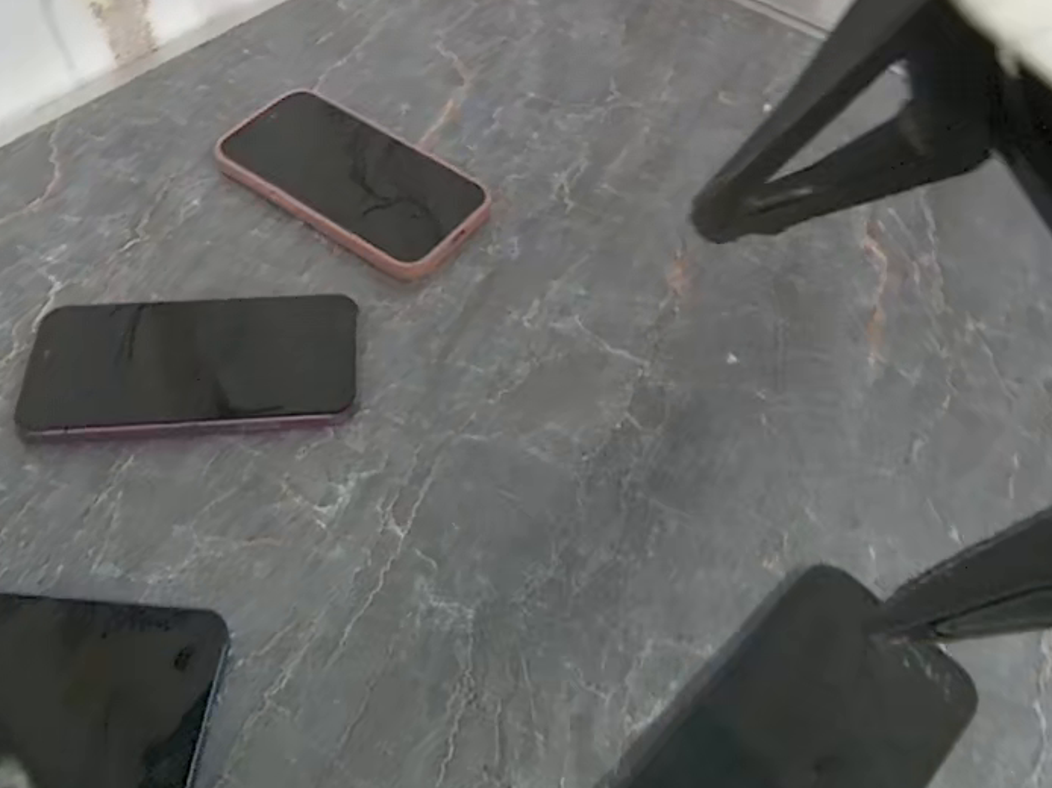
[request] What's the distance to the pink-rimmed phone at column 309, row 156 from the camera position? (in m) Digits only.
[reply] 0.566
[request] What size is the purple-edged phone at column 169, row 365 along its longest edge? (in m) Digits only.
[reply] 0.146
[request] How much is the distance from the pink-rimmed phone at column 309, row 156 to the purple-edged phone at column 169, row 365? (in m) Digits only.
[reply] 0.151
